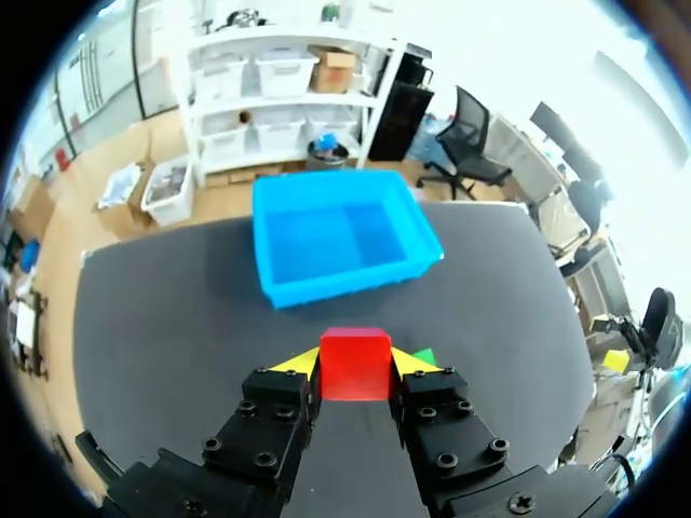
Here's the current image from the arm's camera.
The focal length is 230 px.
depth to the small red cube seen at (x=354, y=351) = 0.097 m.
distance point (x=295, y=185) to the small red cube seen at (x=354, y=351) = 0.271 m.
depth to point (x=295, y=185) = 0.304 m.
